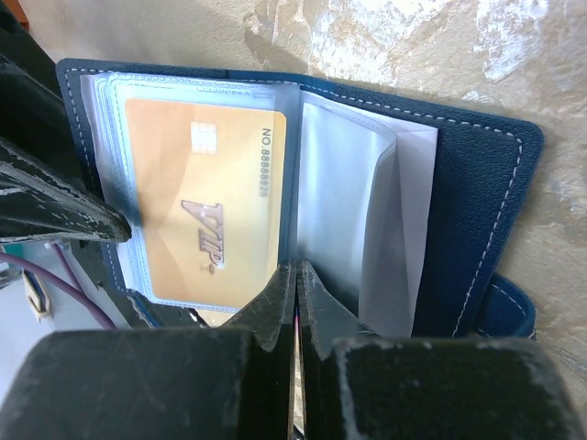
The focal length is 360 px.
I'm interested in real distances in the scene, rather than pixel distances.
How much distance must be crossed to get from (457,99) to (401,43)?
22mm

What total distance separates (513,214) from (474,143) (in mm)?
20

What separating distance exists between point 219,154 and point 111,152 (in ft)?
0.135

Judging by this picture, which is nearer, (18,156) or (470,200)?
(470,200)

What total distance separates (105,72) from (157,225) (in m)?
0.056

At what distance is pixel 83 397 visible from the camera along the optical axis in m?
0.030

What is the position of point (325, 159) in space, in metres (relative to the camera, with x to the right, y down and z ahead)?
(0.008, -0.021, 0.117)

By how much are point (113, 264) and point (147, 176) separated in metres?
0.051

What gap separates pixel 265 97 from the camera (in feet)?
0.373

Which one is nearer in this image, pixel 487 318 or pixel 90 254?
pixel 487 318

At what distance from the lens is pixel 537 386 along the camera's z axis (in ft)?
0.100

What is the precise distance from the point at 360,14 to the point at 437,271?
7.8 cm

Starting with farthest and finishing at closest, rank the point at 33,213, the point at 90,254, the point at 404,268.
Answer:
the point at 90,254, the point at 33,213, the point at 404,268

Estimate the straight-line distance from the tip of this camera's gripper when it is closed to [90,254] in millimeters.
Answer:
298

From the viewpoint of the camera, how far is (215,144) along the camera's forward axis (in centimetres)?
12.2

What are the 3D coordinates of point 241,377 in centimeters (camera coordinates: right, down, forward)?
(-0.6, 1.4, 3.4)

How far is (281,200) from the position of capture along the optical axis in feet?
0.423

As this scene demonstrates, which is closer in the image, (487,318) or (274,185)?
(487,318)

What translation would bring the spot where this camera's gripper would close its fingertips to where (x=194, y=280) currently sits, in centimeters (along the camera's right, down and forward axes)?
(-4.3, 0.5, 0.2)

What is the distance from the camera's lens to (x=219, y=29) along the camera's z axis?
0.142m

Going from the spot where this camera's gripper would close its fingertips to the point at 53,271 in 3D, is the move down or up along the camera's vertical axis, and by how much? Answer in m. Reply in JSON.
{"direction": "down", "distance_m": 0.046}

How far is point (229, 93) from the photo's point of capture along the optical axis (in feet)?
0.373

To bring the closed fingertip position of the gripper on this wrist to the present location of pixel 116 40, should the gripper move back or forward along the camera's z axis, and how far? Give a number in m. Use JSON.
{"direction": "forward", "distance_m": 0.051}

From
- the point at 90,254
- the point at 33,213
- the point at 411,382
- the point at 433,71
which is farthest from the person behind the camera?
the point at 90,254

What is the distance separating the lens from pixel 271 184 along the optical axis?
12.6cm

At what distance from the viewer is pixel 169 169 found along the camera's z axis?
0.420ft

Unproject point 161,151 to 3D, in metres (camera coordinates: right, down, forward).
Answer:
(-0.048, -0.026, 0.125)
